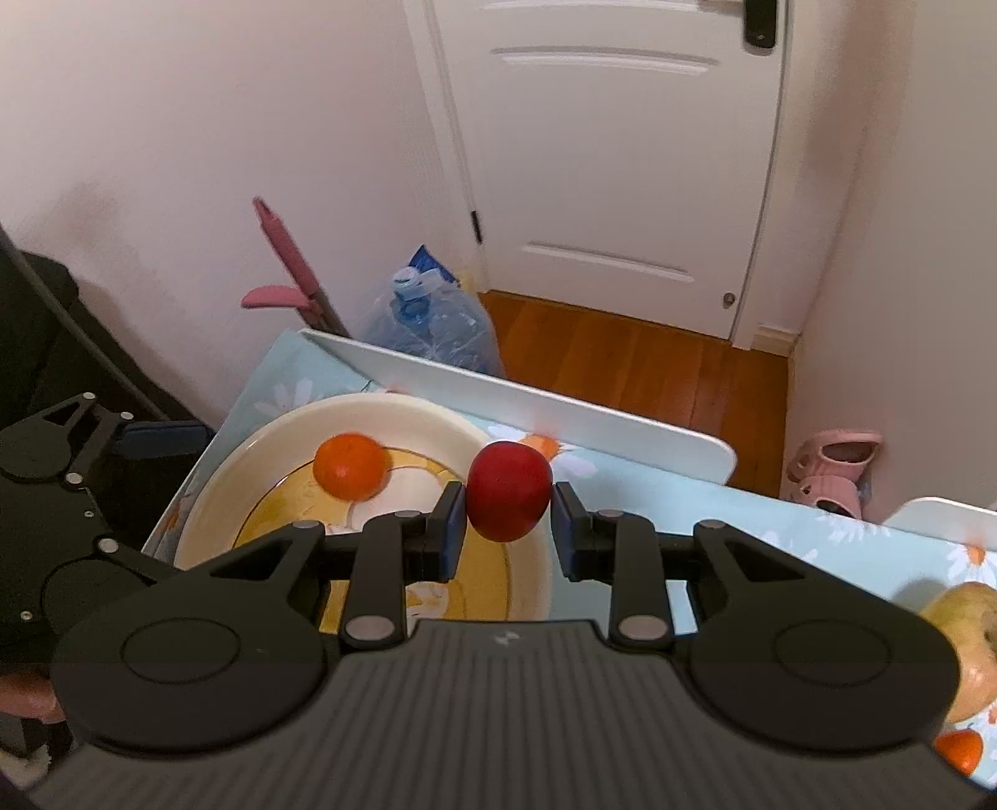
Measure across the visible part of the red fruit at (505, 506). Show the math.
Physical size ≈ 3.2 cm
Edges: (499, 542), (516, 443)
Apparent size = sqrt((516 - 499)^2 + (542 - 443)^2) = 100 px
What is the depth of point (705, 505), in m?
0.22
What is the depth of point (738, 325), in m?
1.18
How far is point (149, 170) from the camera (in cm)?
47.7
